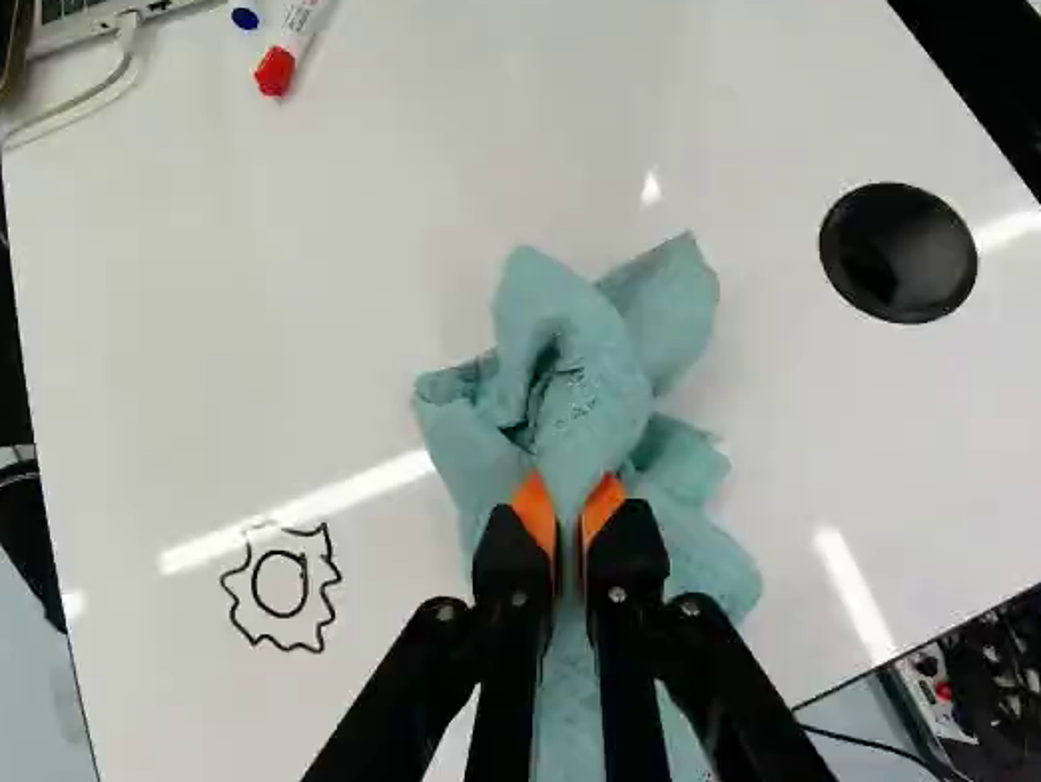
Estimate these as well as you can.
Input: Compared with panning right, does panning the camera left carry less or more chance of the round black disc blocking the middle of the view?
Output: Less.
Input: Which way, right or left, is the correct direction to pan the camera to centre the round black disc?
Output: Right.
